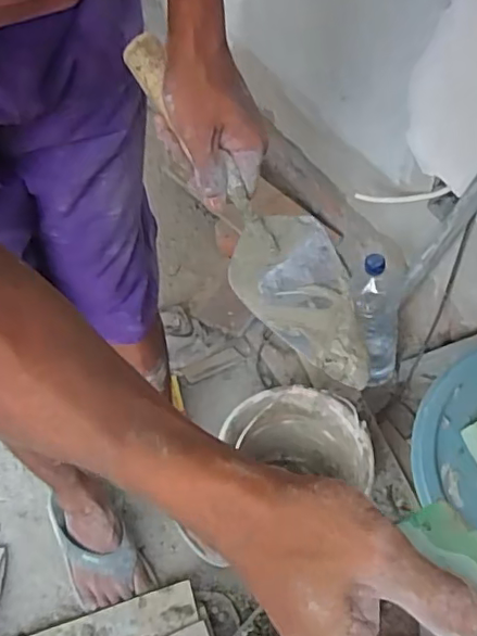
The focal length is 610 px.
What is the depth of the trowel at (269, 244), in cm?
51.1
